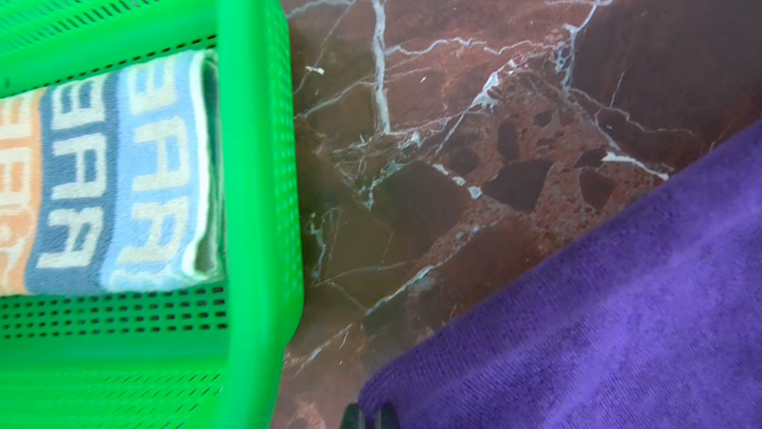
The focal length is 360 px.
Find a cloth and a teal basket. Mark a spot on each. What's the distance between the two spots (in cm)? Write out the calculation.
Cloth: pixel (64, 183), depth ≈ 22.0 cm
Teal basket: pixel (61, 419), depth ≈ 16.7 cm
Difference across the image ≈ 11.6 cm
Depth difference = 22.0 - 16.7 = 5.3 cm
Straight-line distance = √(difference across the image² + depth difference²) = √(11.6² + 5.3²) = 12.8 cm
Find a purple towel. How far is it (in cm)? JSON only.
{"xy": [661, 394], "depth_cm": 13.8}
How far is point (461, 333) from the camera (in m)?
0.10
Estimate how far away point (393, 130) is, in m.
0.20
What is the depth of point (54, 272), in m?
0.21
